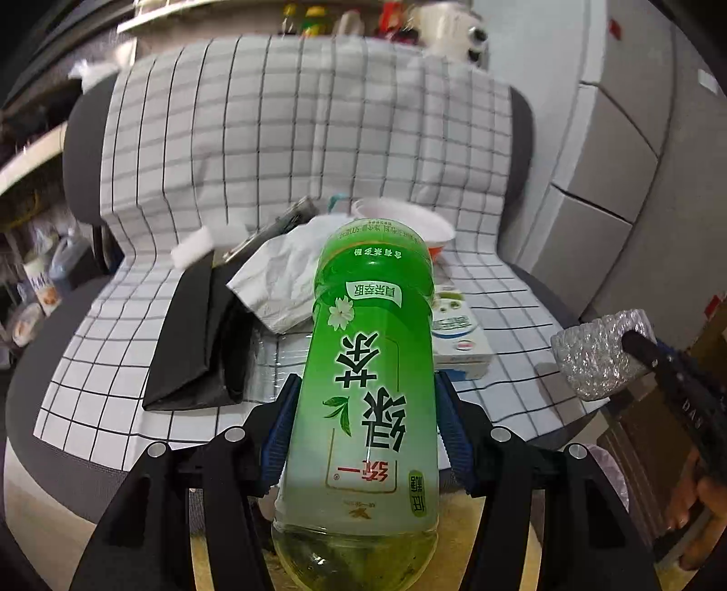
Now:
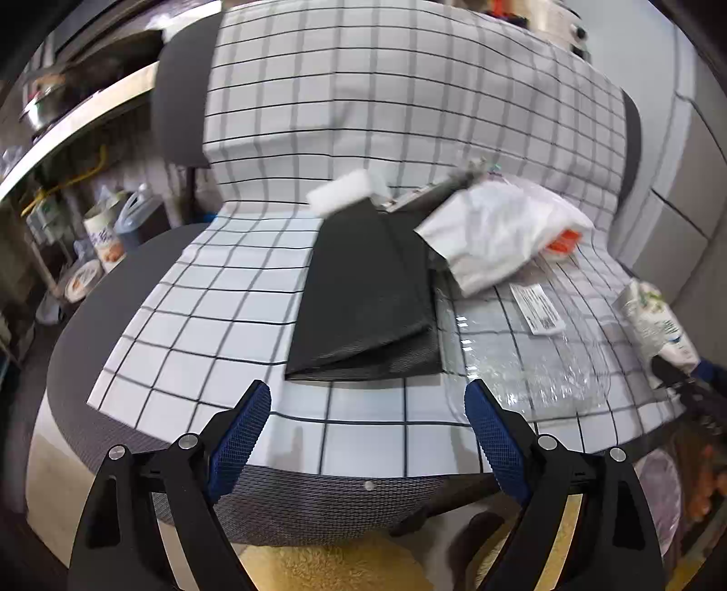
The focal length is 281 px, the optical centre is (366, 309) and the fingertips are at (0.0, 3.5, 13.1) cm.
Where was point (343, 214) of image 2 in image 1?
[192, 269]
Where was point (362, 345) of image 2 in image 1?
[172, 386]
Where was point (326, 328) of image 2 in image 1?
[159, 372]
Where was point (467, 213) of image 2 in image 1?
[269, 261]
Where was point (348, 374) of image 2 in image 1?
[178, 405]
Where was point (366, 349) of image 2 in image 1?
[175, 389]
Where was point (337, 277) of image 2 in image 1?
[173, 329]
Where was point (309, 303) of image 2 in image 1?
[158, 350]
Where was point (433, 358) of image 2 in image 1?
[224, 393]
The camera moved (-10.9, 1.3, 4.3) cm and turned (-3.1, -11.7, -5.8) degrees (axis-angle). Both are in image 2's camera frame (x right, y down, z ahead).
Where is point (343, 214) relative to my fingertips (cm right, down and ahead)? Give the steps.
Match in image 1: (192, 269)
Lens distortion: too large to triangulate
Depth by eye ~ 26.1 cm
Right of the camera ~ -2.2 cm
Down from the camera ~ -9.2 cm
Offset = (right, down, depth) - fingertips = (-2.2, -9.2, 26.1) - (0.0, 3.5, 13.1) = (-2.2, -12.7, 13.0) cm
If I closed now, would that point be between the fingertips? no
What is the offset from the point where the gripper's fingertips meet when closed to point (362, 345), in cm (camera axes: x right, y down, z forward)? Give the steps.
Match in image 1: (172, 386)
Lens distortion: too large to triangulate
Depth by eye ~ 15.7 cm
Right of the camera = (x - centre x) * depth / focal length = (362 - 366) * 15.7 / 281 = -0.2 cm
Down from the camera = (y - centre y) * depth / focal length = (345 - 309) * 15.7 / 281 = 2.0 cm
Offset = (right, down, depth) - fingertips = (-0.2, 2.0, 15.7) - (0.0, 3.5, 13.1) = (-0.2, -1.5, 2.6) cm
If I closed now, would that point be between the fingertips? no
